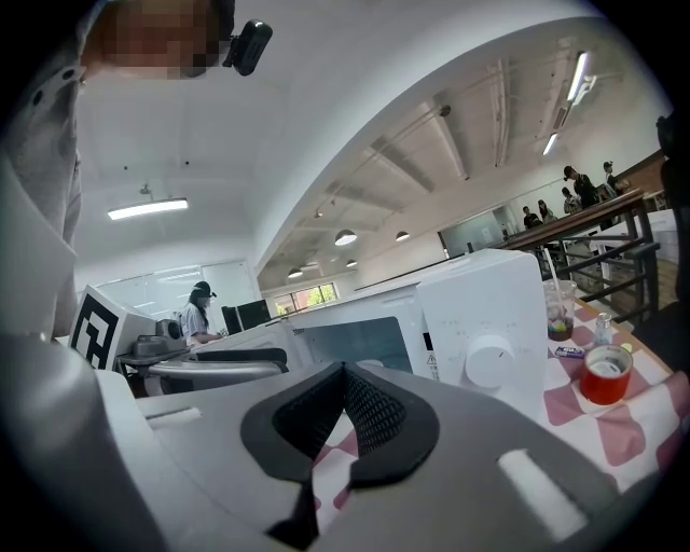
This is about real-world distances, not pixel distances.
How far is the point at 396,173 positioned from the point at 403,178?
14.26 inches

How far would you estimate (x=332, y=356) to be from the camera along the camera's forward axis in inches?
17.51

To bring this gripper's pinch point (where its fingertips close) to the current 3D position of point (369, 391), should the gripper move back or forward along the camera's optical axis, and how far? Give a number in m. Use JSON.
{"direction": "back", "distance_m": 0.033}

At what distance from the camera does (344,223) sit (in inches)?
182.63

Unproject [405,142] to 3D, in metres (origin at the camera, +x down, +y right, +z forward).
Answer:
(-2.794, 1.227, 2.659)

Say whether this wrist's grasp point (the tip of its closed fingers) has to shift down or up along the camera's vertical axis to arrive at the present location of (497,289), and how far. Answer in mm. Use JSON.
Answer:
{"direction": "up", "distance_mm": 46}

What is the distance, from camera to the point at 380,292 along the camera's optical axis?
0.637 ft

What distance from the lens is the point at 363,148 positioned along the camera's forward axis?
1.18 m

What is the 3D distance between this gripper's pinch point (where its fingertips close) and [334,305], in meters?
0.15

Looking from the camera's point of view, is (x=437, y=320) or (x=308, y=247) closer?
(x=437, y=320)

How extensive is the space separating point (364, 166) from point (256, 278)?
130.50 inches

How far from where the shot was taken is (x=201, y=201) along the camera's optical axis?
2444 millimetres

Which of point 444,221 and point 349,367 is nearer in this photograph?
point 349,367

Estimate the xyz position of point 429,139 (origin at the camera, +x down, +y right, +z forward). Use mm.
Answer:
(-2950, 1766, 2596)

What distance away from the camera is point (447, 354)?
4.76 inches

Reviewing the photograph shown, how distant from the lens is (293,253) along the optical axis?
194.11 inches

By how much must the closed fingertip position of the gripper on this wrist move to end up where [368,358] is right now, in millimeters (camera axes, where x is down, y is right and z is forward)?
(193, 76, 367)

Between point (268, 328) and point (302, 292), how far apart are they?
467.8 cm

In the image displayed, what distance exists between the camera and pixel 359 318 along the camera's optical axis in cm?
22.5

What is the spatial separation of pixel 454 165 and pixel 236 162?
200.67 inches

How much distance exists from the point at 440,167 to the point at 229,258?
5.58m

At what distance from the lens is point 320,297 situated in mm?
4920

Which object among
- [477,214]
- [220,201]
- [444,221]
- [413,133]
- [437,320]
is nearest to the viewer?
[437,320]

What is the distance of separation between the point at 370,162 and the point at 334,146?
2.25 m

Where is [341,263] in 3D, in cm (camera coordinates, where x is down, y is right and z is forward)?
(-49.7, -15.3, 520.3)

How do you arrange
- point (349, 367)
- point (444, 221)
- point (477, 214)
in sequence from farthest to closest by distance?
point (444, 221) → point (477, 214) → point (349, 367)

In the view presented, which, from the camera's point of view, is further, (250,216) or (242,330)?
(250,216)
